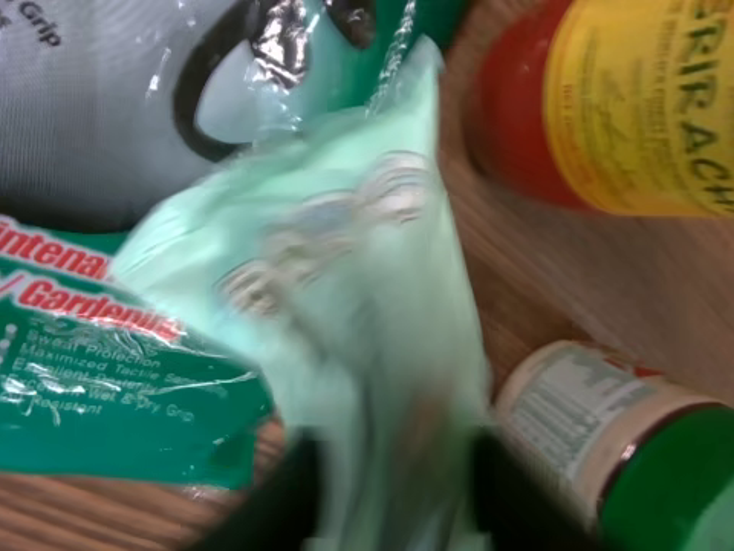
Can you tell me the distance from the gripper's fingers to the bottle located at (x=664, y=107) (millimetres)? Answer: About 82 millimetres.
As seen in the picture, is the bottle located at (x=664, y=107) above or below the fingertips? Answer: In the picture, the bottle located at (x=664, y=107) is above the fingertips.
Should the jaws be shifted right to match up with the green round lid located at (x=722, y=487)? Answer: Yes
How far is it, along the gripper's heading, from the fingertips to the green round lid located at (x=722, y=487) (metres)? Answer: 0.014 metres along the approach axis.
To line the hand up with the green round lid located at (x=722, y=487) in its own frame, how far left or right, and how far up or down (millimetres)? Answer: Move 78 millimetres right and 26 millimetres down.
